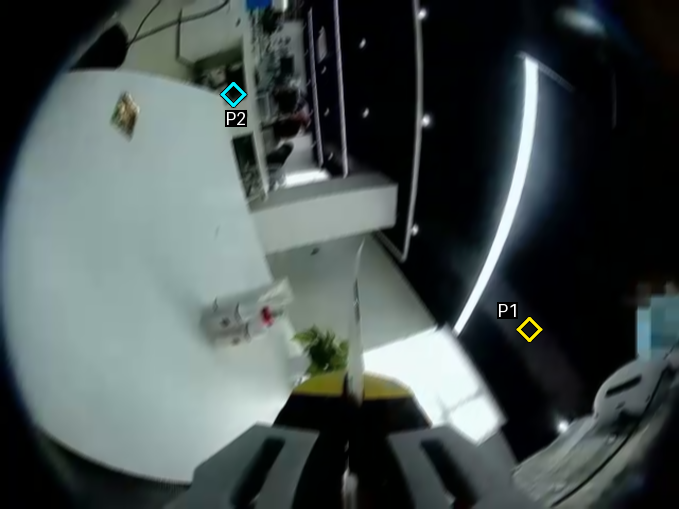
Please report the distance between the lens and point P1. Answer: 1.70 metres
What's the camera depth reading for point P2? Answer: 1.91 metres
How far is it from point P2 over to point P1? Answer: 4.38 metres
